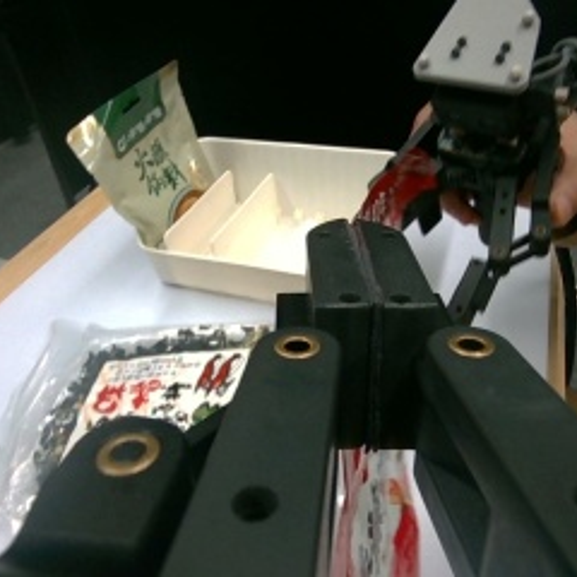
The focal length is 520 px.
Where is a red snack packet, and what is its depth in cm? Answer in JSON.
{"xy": [407, 179], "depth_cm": 29.5}
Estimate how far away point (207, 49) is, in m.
1.265
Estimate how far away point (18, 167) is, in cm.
232.3
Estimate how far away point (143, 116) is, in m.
0.459
